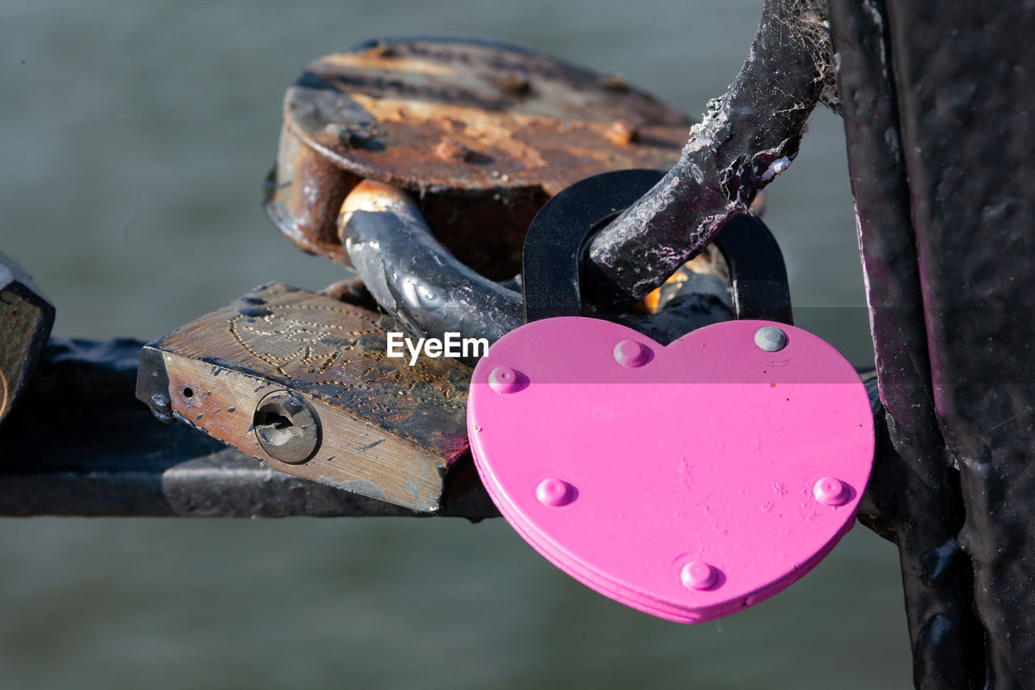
**I need the actual distance from the brass rectangular padlock @ (317,395) to the pink heart-shaped padlock @ (673,457), not the on-screen one. (Unit: centimetres)**
Around 6.7cm, point to point.

**Give the depth of the brass rectangular padlock @ (317,395) relative to the camera. (Unit: centimetres)**
It's about 30.7cm away.

**What distance is the pink heart-shaped padlock @ (673,457) from the camera at, in centimetres?**
It's 28.2cm away.

**How far away from the viewer does the spot at pixel (957,321) sit, in centimetres?**
27.3cm or so.

**How far is the spot at pixel (179,459) from the spot at pixel (949,329), in centimetres?**
Around 16.8cm.

**please estimate depth for the spot at pixel (179,459)
(Unit: centimetres)**
It's 36.2cm away.

**How far does the spot at pixel (352,440) lie from the point of view of this shot, in centimetres?**
Estimated at 30.5cm.

